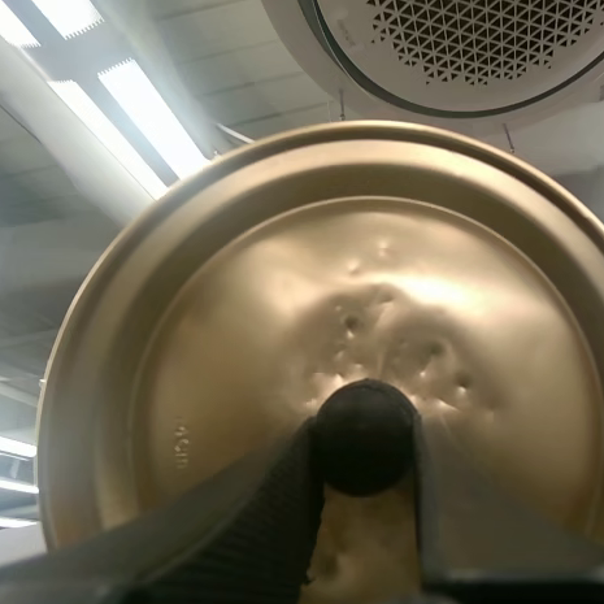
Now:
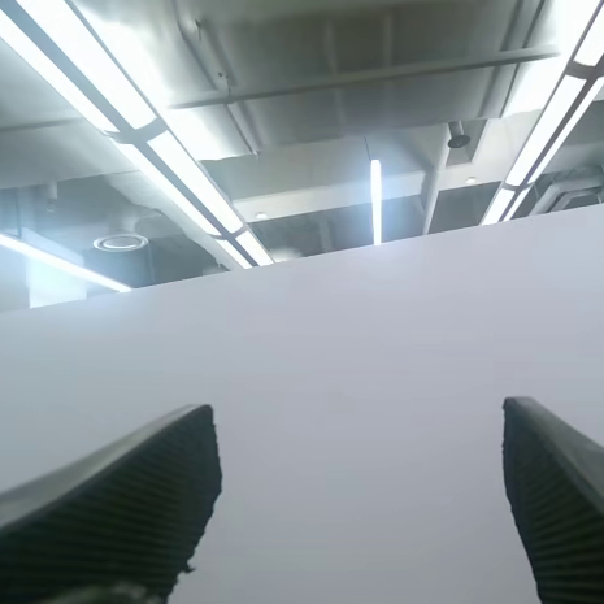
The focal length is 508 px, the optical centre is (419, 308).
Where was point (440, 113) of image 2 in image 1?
hidden
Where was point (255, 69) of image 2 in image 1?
hidden
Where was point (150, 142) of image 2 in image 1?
hidden
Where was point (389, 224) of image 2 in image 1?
hidden
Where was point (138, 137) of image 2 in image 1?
hidden
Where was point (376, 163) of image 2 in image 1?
hidden
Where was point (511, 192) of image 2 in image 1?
out of view
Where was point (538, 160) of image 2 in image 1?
out of view
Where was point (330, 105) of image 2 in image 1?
hidden
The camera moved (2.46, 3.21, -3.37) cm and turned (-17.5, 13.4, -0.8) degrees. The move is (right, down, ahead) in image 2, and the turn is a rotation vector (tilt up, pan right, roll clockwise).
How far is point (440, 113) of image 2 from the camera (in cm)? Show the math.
Match in image 1: hidden, so can't triangulate
Estimated depth: about 220.5 cm
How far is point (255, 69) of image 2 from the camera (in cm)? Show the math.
Match in image 1: hidden, so can't triangulate
Estimated depth: about 186.7 cm
